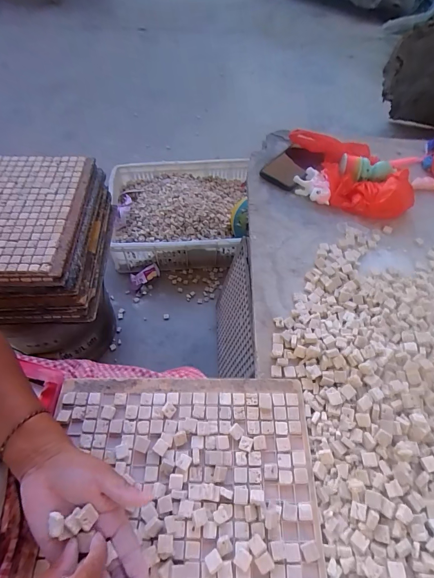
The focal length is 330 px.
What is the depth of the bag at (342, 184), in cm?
69.6
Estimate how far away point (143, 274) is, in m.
1.089
